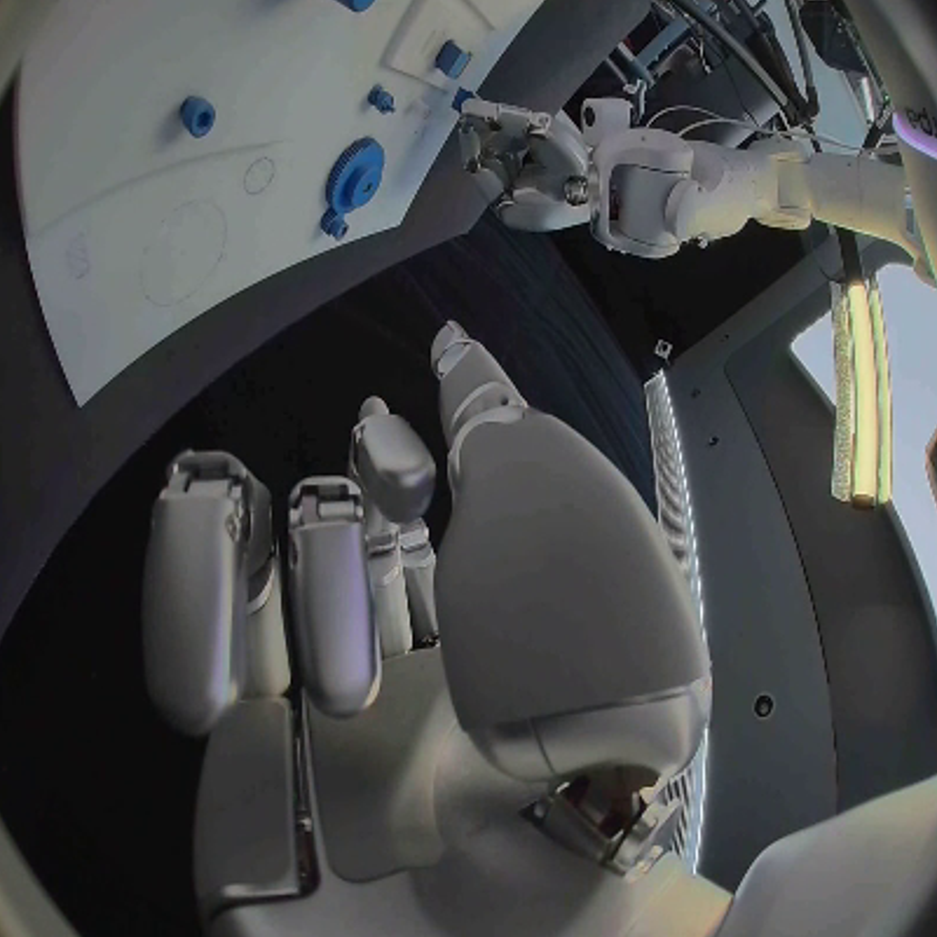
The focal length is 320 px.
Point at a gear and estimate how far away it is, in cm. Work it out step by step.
Pixel: (354, 176)
Opposite edges: (338, 212), (374, 140)
Apparent span = sqrt((374 - 338)^2 + (212 - 140)^2) = 80 px
True span: about 5.8 cm
Distance = focal length * true span / apparent span = 320 * 5.8 / 80 = 23.2 cm
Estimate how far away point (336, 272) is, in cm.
35.8
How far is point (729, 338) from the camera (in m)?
1.903
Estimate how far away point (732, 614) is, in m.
1.030
